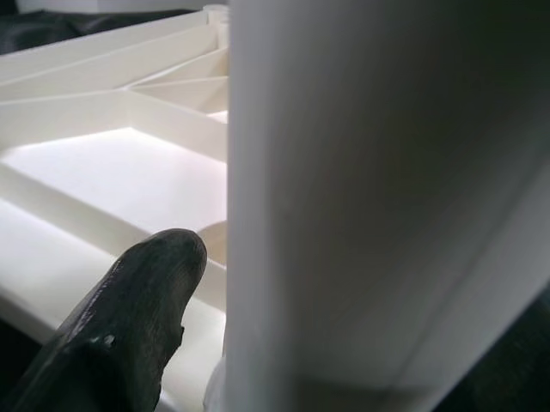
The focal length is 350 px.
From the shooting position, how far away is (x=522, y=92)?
8.7cm

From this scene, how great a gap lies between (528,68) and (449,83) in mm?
22

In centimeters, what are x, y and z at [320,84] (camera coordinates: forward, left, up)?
(7.1, -0.9, 2.4)

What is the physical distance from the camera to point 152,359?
6.5 cm

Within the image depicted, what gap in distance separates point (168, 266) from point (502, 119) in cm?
9.4

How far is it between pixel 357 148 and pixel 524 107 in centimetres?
5.8

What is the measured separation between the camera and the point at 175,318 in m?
0.074

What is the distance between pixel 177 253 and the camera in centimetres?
7.9

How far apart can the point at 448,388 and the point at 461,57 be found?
0.200 feet

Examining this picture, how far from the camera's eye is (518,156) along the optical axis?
91mm

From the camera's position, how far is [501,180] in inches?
3.81

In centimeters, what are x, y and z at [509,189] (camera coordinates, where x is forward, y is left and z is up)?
(9.3, -6.3, 0.4)

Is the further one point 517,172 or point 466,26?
point 517,172

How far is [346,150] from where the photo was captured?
2.60 inches

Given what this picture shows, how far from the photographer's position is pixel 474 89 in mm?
79

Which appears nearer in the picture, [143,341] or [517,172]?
[143,341]

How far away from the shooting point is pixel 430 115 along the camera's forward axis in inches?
2.87

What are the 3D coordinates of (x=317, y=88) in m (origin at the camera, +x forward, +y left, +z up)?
(0.072, -0.009, 0.023)

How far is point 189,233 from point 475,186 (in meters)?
0.083

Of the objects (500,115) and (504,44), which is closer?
(504,44)

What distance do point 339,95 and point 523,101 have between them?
0.188 feet
